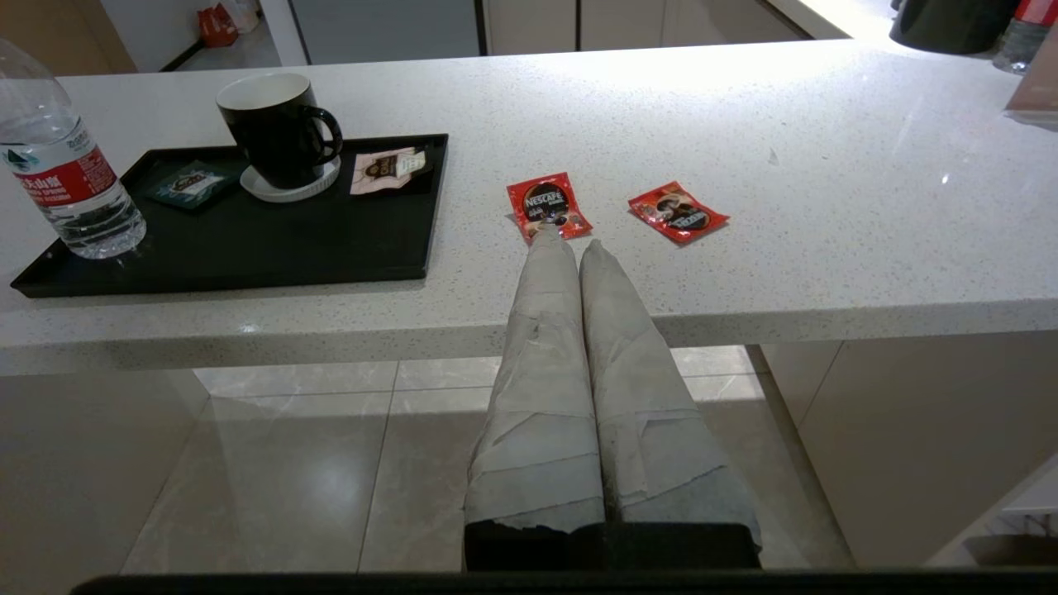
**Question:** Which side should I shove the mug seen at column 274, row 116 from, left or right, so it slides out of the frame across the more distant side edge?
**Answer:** left

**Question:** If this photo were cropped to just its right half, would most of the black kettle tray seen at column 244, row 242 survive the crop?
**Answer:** no

